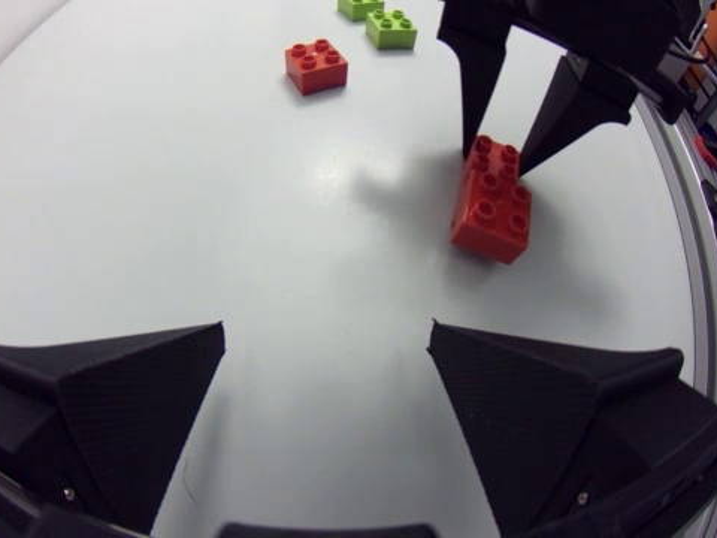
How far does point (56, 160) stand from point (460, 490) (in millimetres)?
307

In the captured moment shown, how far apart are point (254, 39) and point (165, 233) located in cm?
17.6

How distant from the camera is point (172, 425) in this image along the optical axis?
0.072 metres

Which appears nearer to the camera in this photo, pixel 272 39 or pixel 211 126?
pixel 211 126

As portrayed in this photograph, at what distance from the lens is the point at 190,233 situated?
14.9cm

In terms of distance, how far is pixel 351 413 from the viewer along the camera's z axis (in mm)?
129

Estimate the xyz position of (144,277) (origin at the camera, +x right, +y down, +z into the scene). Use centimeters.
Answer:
(-10.1, 0.6, 13.8)

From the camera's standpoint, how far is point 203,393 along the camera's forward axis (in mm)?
92

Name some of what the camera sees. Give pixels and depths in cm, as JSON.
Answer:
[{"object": "single red brick", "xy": [315, 66], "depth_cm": 17.6}]

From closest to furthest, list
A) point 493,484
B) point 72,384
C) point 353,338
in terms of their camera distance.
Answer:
point 72,384, point 493,484, point 353,338

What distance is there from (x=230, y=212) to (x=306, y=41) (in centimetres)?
16.0

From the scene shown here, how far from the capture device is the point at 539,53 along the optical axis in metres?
0.256

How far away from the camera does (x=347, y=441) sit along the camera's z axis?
0.408ft

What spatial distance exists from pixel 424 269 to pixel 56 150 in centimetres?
25.9

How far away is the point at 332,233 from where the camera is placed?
15.7cm

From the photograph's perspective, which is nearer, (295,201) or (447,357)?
(447,357)

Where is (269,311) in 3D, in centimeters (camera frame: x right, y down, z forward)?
(-3.7, 1.8, 14.0)

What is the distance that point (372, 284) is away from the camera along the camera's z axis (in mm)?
150
